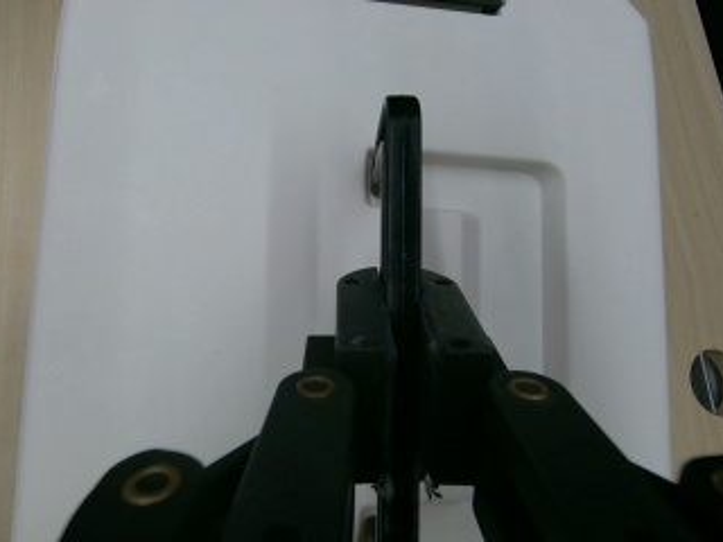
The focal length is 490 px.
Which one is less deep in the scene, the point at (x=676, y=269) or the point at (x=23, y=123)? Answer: The point at (x=23, y=123).
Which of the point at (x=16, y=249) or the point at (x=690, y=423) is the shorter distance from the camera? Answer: The point at (x=16, y=249).
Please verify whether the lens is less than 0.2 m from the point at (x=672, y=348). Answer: Nope.
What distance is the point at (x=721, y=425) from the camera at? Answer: 0.374 m.
